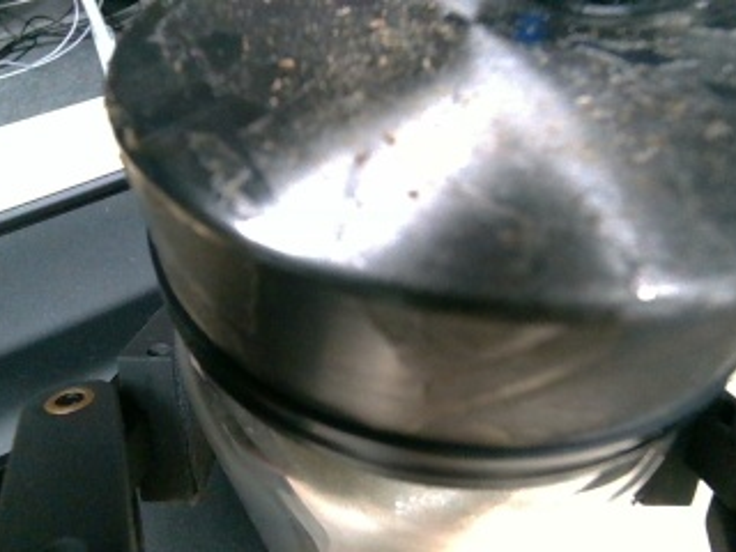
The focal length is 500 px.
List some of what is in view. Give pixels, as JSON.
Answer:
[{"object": "glass spice jar", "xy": [417, 346]}]

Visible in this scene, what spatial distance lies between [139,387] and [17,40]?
3086mm

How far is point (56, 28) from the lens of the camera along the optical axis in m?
2.372

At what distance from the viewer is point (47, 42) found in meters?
2.354

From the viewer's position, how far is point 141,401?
0.077m

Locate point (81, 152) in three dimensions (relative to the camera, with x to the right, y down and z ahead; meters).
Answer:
(-0.163, -0.070, 0.277)

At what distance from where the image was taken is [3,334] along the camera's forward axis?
187 millimetres

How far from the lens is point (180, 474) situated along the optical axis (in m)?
0.078

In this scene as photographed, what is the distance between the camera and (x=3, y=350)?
7.18 inches

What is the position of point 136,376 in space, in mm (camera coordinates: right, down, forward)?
(-36, 16, 77)

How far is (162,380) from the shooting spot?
0.076 meters

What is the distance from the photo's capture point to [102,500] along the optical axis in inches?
2.24
